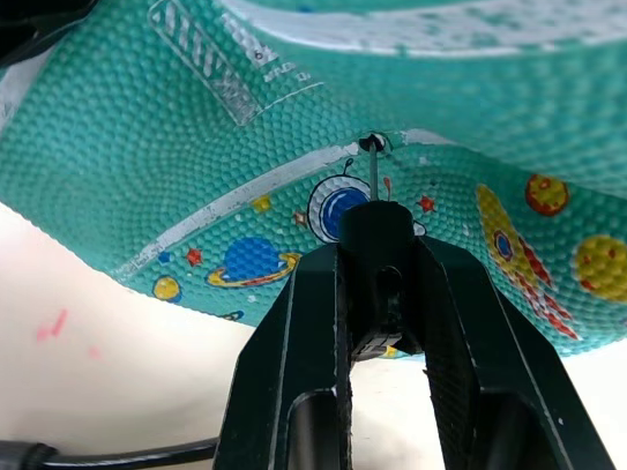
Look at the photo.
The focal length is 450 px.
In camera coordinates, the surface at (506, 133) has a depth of 6.2 cm.
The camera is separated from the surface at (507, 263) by 9.7 cm.
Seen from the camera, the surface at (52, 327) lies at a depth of 22.2 cm.
